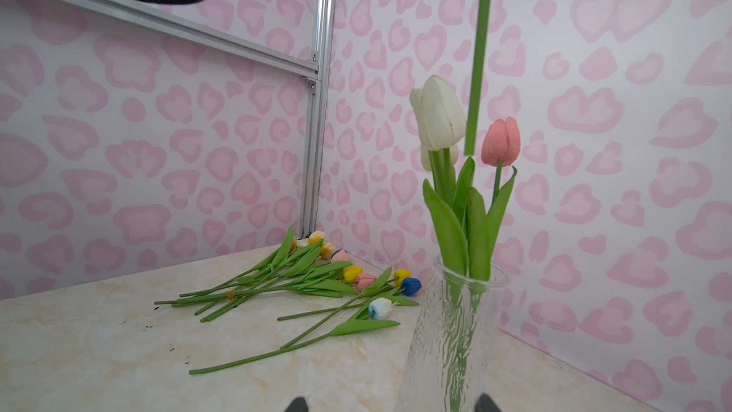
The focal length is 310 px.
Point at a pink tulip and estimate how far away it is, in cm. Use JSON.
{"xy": [502, 142], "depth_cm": 28.8}
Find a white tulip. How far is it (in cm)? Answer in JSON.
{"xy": [438, 110], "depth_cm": 20.4}
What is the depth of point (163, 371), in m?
0.36
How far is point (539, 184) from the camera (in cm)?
52.5
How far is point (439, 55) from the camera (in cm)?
60.2
